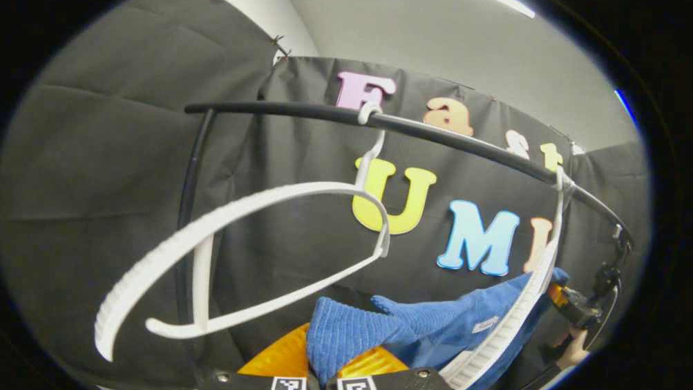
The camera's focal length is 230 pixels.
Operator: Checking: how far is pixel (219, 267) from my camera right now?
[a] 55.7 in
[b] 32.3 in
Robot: b
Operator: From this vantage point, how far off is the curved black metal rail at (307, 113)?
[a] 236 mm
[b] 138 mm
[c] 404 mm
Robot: a
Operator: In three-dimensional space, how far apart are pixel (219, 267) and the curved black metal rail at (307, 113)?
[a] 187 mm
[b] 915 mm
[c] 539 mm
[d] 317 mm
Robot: b
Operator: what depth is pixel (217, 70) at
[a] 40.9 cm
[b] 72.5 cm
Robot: b
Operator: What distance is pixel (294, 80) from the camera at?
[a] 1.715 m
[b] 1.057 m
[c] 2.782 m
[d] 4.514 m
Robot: b
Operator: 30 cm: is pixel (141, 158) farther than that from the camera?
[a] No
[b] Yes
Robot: b
